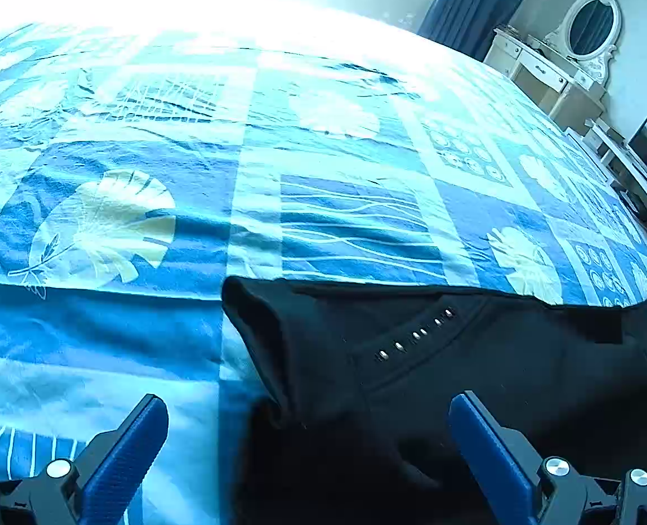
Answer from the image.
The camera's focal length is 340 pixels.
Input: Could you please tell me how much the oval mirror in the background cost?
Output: I'm afraid I can't tell what the mirror cost from a photo.
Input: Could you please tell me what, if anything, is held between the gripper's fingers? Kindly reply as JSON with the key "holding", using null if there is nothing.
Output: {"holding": null}
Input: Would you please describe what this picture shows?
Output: A dark garment with a row of small shiny studs lies on a bed with a blue and white patterned cover, with two blue-padded gripper fingers in front and a white dressing table with an oval mirror in the background.
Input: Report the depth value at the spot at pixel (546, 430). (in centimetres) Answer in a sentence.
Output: It's roughly 18.1 cm from the lens.
